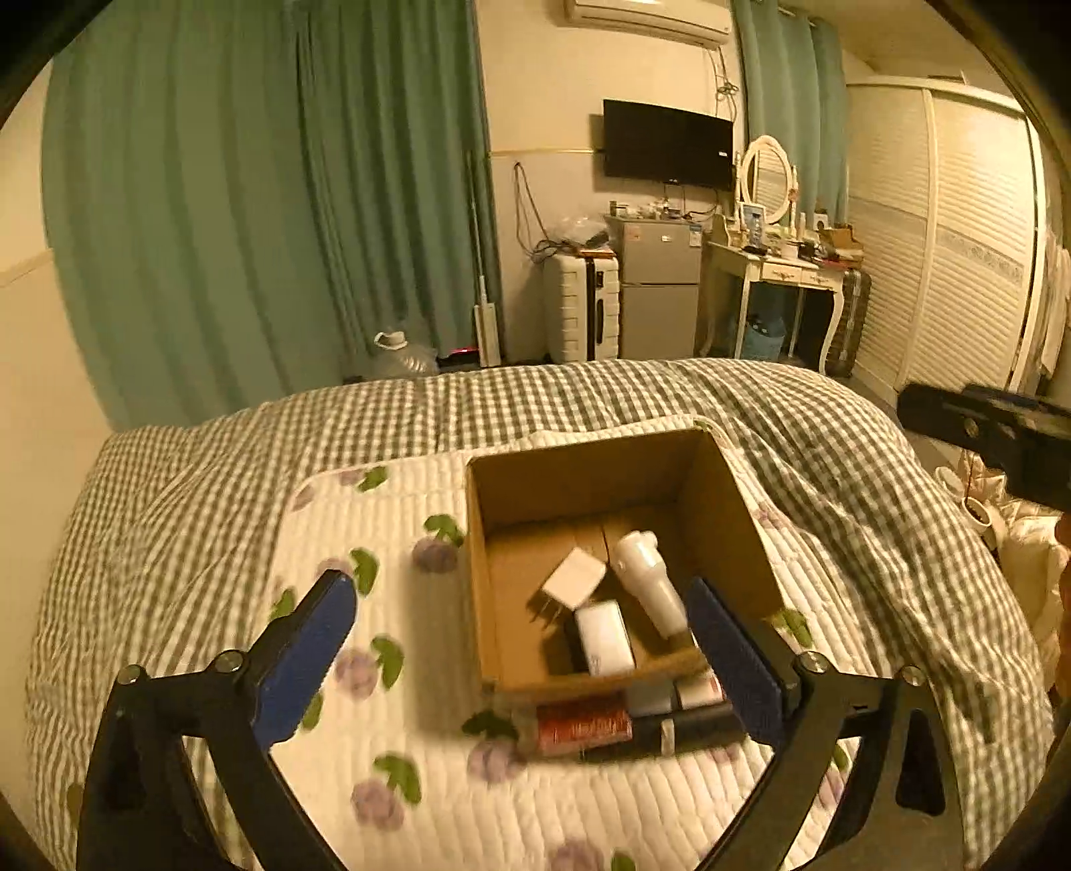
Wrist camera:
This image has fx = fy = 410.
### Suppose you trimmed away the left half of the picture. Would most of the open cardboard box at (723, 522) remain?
Yes

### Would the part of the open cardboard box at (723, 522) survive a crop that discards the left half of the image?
Yes

